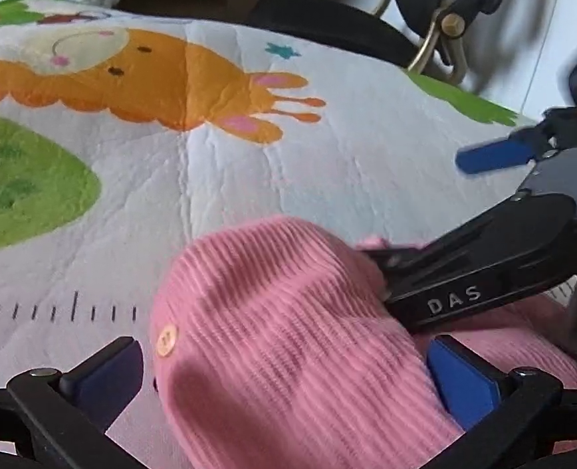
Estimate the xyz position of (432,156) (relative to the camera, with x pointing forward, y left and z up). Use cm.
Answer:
(40.9, -12.2, 6.6)

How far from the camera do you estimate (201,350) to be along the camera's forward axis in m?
0.15

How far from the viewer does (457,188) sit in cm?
37.1

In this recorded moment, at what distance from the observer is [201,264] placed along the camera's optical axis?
17.1cm

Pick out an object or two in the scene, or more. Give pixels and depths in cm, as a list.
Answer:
- pink ribbed garment (275, 317): 15.4 cm

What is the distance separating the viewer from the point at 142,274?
250 mm

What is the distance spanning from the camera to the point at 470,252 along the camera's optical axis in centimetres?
19.0

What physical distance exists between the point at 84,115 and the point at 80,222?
0.12 m

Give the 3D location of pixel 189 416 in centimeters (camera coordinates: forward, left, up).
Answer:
(13.7, 2.9, -5.3)

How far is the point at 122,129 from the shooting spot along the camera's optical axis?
0.36m

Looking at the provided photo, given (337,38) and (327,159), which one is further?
(337,38)

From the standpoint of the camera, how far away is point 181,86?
1.429ft

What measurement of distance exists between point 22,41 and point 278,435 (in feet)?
1.45

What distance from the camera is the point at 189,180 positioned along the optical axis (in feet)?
1.07

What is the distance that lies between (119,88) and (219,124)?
0.318 ft

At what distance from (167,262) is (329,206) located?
4.56 inches

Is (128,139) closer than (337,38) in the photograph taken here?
Yes

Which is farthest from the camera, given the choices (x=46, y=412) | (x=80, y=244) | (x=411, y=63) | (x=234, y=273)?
(x=411, y=63)
